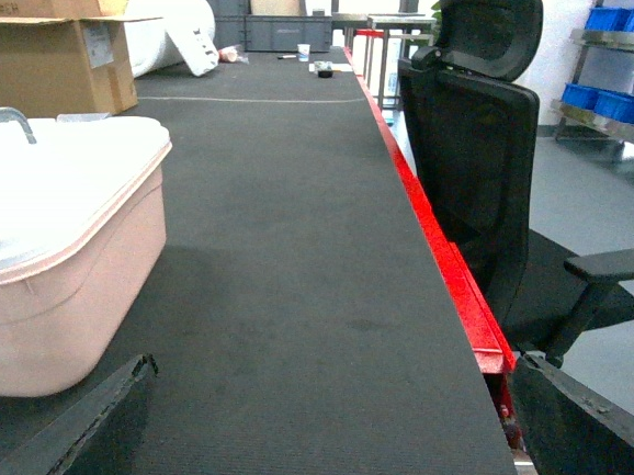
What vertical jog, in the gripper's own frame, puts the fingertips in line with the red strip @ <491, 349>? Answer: down: 0.213 meters
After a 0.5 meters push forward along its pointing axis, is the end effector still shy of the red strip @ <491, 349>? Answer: no
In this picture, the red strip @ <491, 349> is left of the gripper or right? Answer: right
